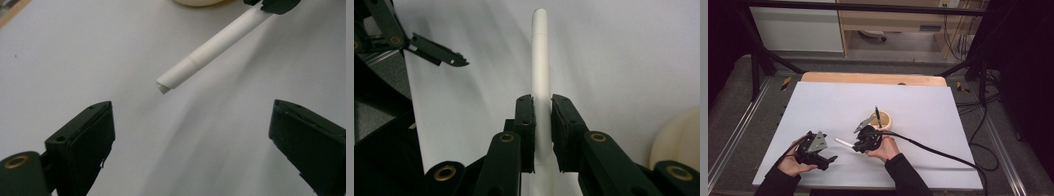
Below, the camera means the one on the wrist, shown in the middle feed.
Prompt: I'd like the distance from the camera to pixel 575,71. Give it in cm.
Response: 16.9 cm

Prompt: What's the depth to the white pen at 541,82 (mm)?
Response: 96 mm

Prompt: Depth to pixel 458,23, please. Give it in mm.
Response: 221 mm

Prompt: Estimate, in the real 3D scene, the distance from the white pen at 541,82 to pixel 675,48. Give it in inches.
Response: 5.7 in

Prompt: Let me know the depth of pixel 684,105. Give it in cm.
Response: 14.1 cm

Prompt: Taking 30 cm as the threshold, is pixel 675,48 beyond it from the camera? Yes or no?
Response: No

